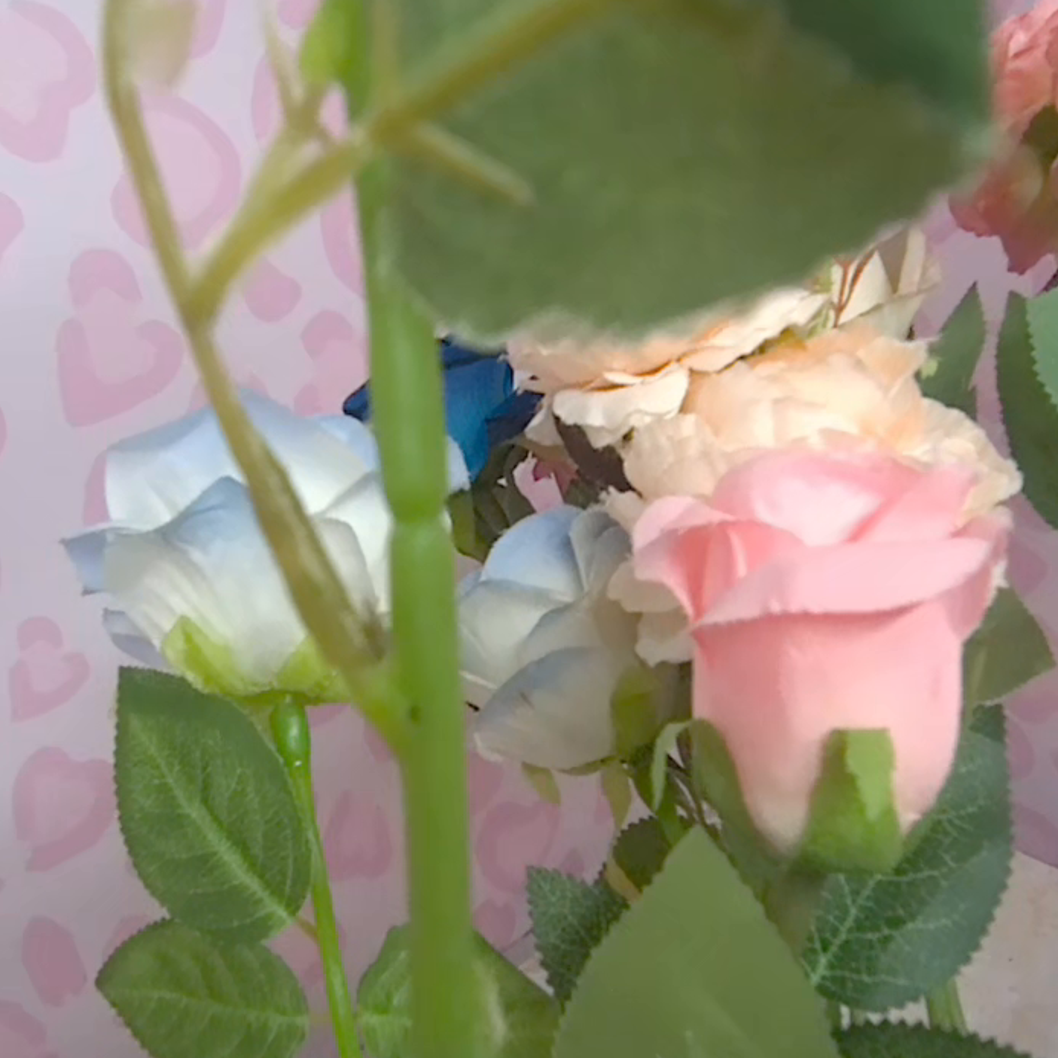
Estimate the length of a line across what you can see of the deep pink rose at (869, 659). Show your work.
Actual size ≈ 5.1 cm
Edges: (784, 450), (929, 806)
Apparent size = √((929 - 784)² + (806 - 450)²) = 384 px
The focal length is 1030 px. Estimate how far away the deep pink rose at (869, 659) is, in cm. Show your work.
Distance from the camera = focal length × actual size / apparent size = 1030 × 5.1 / 384 = 13.7 cm
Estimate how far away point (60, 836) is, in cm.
56.1
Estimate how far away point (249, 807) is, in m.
0.203
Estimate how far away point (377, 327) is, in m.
0.070
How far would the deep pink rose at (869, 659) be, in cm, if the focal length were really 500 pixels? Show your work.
Distance from the camera = focal length × actual size / apparent size = 500 × 5.1 / 384 = 6.6 cm
